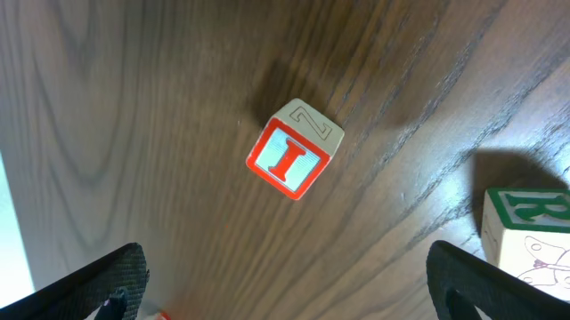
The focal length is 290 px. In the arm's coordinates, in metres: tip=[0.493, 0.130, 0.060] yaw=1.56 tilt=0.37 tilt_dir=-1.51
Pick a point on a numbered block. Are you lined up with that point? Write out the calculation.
Numbered block: pixel (296, 147)
Going straight down, the gripper lands at: (330, 172)
Error right in the picture ~ -0.008 m
Error up in the picture ~ 0.026 m
Picture right, in the arm's axes = (cos(yaw), sin(yaw)) = (cos(1.56), sin(1.56)) = (0.011, 1.000)
Picture up, in the arm's axes = (-sin(yaw), cos(yaw)) = (-1.000, 0.011)
Move = error right * picture right + error up * picture up = -0.008 * (0.011, 1.000) + 0.026 * (-1.000, 0.011) = (-0.026, -0.008) m
Target = tip + move = (0.493, 0.130) + (-0.026, -0.008) = (0.467, 0.122) m
Length of the move = sqrt((-0.026)**2 + (-0.008)**2) = 0.027 m
Lined up (within 0.02 m)? 0.027 >= 0.02, so no
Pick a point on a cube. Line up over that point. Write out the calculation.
Cube: pixel (525, 228)
Going straight down, the gripper lands at: (330, 172)
Error right in the picture ~ 0.076 m
Error up in the picture ~ 0.007 m, after correcting for the viewing angle (in raw pixels, the point is below the landing spot)
Picture right, in the arm's axes = (cos(yaw), sin(yaw)) = (cos(1.56), sin(1.56)) = (0.011, 1.000)
Picture up, in the arm's axes = (-sin(yaw), cos(yaw)) = (-1.000, 0.011)
Move = error right * picture right + error up * picture up = 0.076 * (0.011, 1.000) + 0.007 * (-1.000, 0.011) = (-0.006, 0.076) m
Target = tip + move = (0.493, 0.130) + (-0.006, 0.076) = (0.487, 0.206) m
Length of the move = sqrt((-0.006)**2 + 0.076**2) = 0.076 m
Lined up before moving (within 0.02 m)? 0.076 >= 0.02, so no
